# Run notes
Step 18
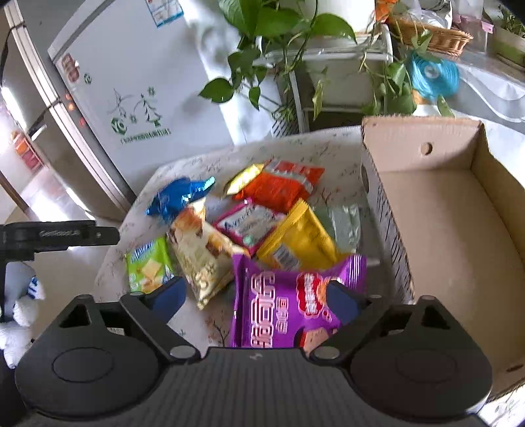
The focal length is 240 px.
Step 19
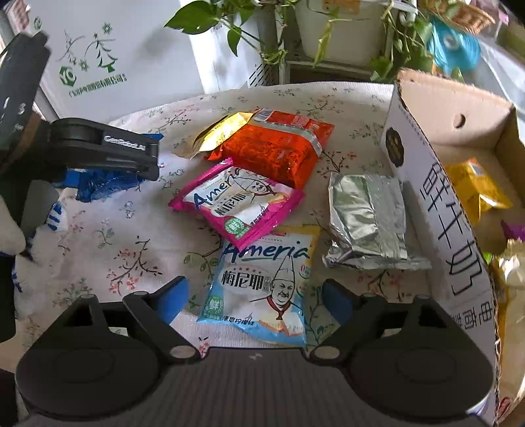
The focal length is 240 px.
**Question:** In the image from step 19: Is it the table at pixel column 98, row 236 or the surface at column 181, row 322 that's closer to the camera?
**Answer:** In the depth comparison of the table at pixel column 98, row 236 and the surface at column 181, row 322, the closer one is the surface at column 181, row 322.

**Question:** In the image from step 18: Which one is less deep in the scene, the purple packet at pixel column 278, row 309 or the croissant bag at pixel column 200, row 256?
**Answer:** Between the purple packet at pixel column 278, row 309 and the croissant bag at pixel column 200, row 256, the one closer to the camera is the purple packet.

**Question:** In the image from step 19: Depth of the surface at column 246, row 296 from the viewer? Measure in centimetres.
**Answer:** The surface at column 246, row 296 lies at roughly 14.3 centimetres from the camera.

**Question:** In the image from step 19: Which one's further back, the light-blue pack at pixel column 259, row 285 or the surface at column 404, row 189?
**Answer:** Comparing the surface at column 404, row 189 and the light-blue pack at pixel column 259, row 285, the more distant object is the surface at column 404, row 189.

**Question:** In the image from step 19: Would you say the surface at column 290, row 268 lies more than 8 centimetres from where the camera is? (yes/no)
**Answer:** yes

